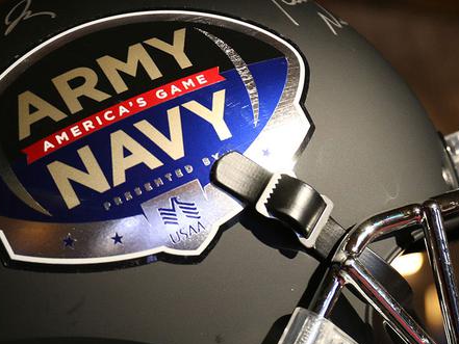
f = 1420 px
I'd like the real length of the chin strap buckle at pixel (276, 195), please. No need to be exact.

6cm.

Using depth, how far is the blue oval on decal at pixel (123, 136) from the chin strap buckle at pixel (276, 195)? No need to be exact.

7cm.

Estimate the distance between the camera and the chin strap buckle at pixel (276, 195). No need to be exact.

58cm.

